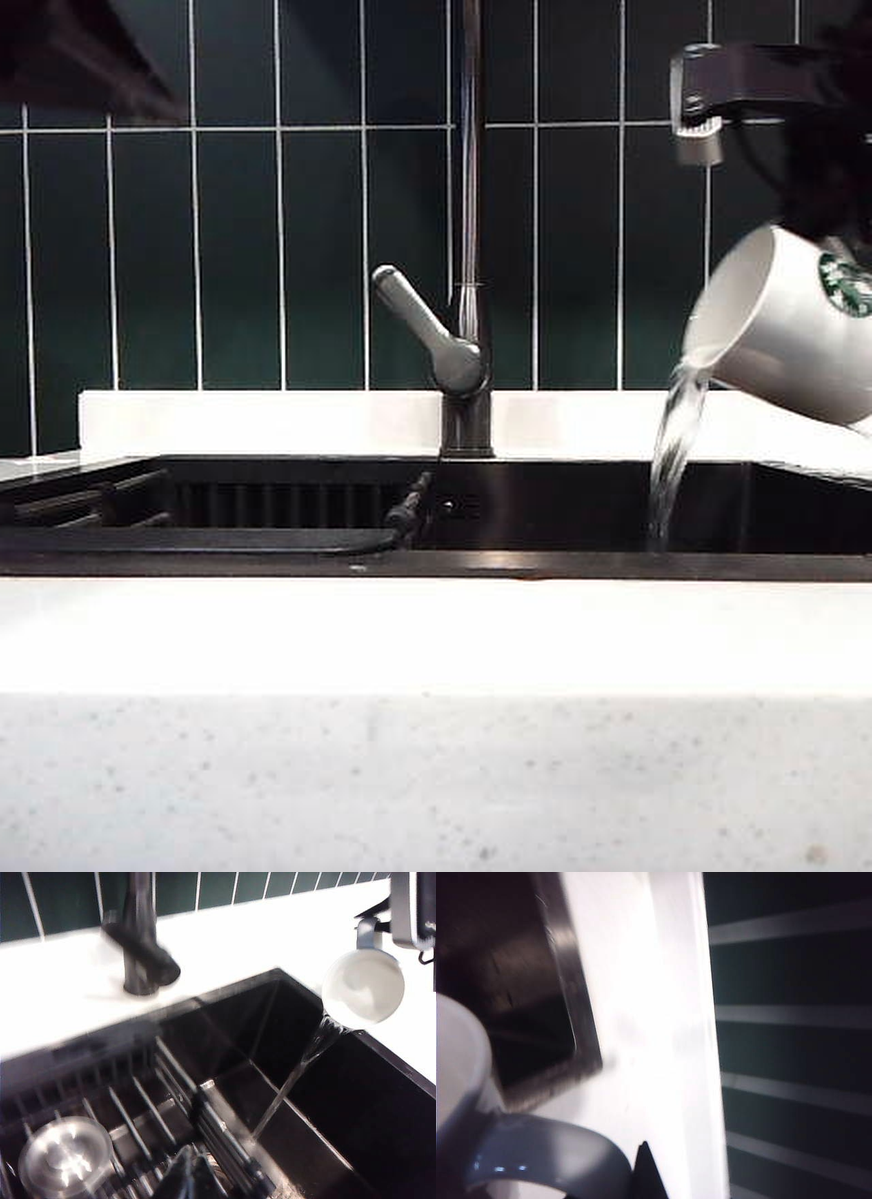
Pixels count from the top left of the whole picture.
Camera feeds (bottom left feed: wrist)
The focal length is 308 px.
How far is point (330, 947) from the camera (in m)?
0.624
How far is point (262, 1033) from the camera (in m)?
0.580
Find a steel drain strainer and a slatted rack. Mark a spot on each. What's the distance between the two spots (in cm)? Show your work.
Steel drain strainer: at (64, 1158), depth ≈ 30.9 cm
Slatted rack: at (137, 1110), depth ≈ 38.4 cm
Gap in the image plane ≈ 5.8 cm
Depth gap = 38.4 - 30.9 = 7.5 cm
Distance = √(gap in the image plane² + depth gap²) = √(5.8² + 7.5²) = 9.5 cm
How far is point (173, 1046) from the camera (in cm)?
45.0
